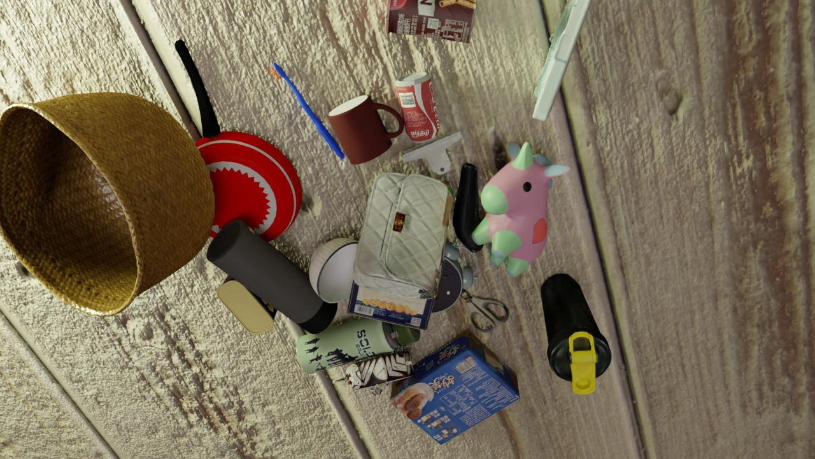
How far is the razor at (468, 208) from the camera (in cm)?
97.2
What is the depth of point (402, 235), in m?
0.885
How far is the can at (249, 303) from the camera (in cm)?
105.5
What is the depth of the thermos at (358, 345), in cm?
110.3
